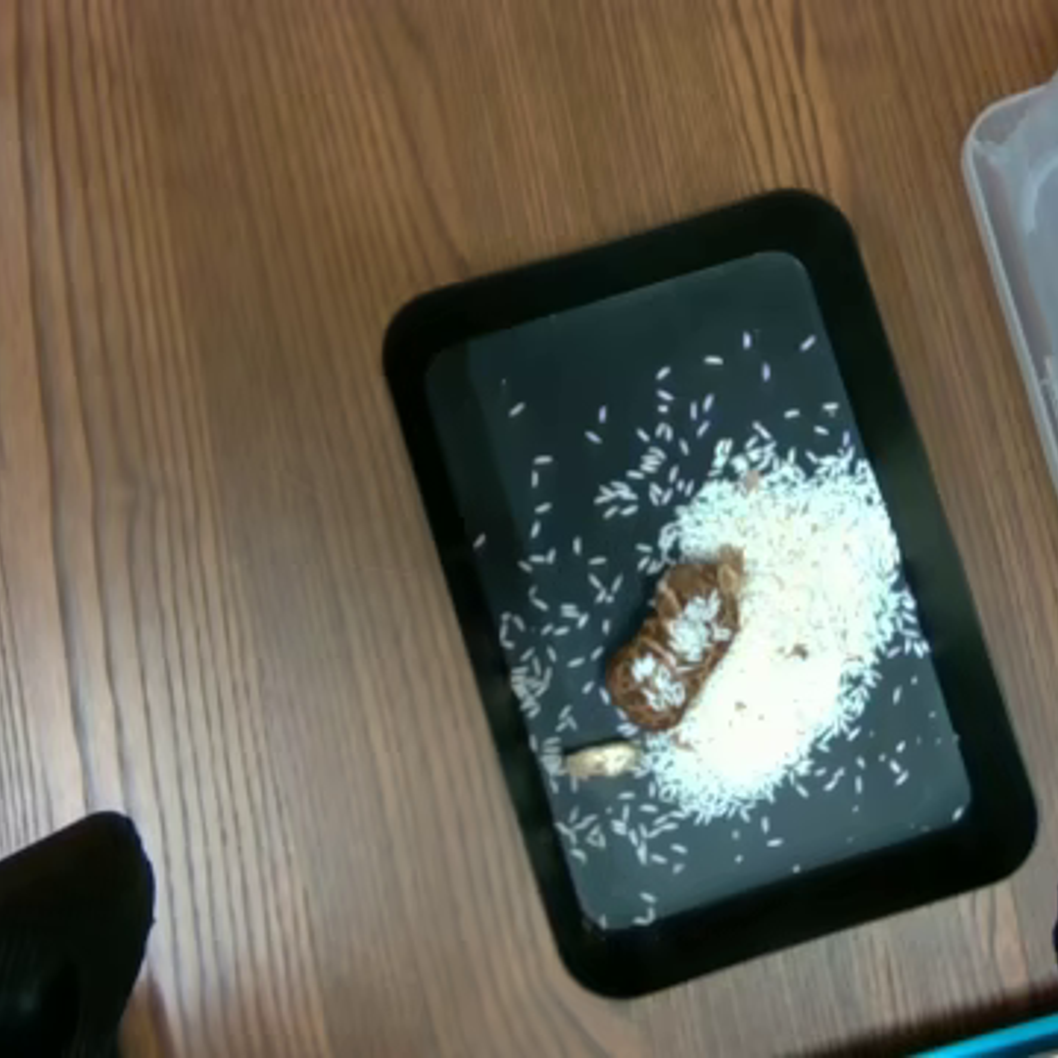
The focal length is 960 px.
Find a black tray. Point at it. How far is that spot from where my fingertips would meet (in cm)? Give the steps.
Where the fingertips would meet: at (600, 870), depth ≈ 9.5 cm
Black tray: at (530, 348), depth ≈ 39.6 cm
Ahead = object depth - fingertip depth = 39.6 - 9.5 = 30.1 cm
Right of the fingertips ≈ -3.2 cm
Down from the fingertips ≈ -11.0 cm
Straight-line distance = √(ahead² + right² + down²) = √(30.1² + (-3.2)² + (-11.0)²) = 32.2 cm
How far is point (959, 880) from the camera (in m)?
0.373
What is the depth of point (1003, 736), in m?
0.370
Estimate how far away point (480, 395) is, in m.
0.395
